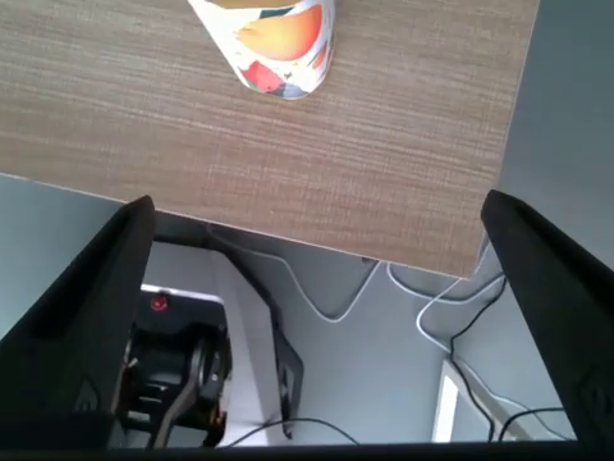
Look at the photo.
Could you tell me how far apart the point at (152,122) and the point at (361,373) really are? about 39.4 in
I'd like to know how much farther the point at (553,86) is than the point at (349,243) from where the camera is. about 27.8 in
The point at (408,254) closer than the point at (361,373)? yes
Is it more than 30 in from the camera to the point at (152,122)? no
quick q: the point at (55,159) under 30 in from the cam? yes
